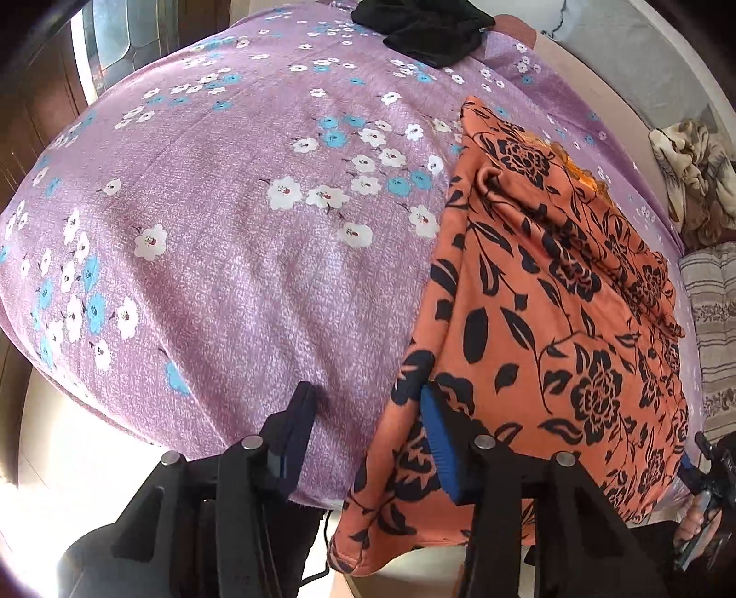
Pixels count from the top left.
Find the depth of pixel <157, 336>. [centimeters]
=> 10.7cm.
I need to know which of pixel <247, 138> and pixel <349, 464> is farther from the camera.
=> Pixel <247, 138>.
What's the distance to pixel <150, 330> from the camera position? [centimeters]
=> 11.1cm.
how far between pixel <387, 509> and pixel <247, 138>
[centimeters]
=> 25.2cm.
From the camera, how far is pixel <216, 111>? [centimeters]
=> 17.3cm.
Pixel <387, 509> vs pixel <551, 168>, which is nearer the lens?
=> Pixel <387, 509>.
